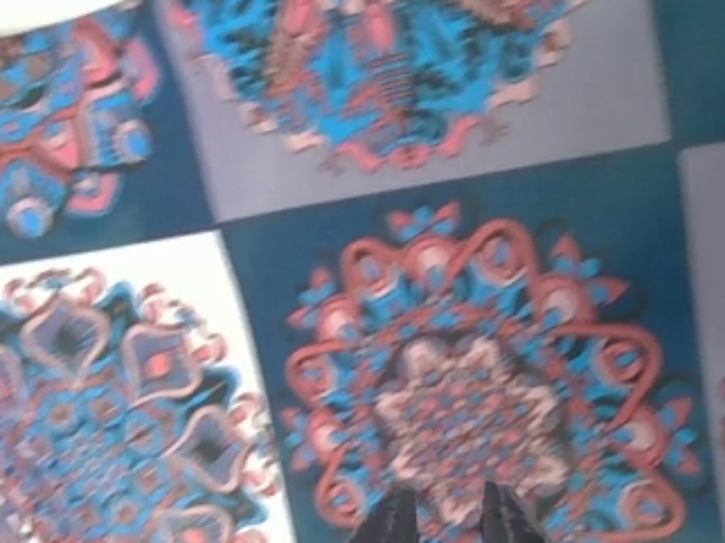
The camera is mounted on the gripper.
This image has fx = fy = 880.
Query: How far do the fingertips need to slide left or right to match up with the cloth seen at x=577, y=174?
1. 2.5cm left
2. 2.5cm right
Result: 2
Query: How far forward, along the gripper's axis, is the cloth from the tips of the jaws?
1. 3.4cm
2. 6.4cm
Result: 2
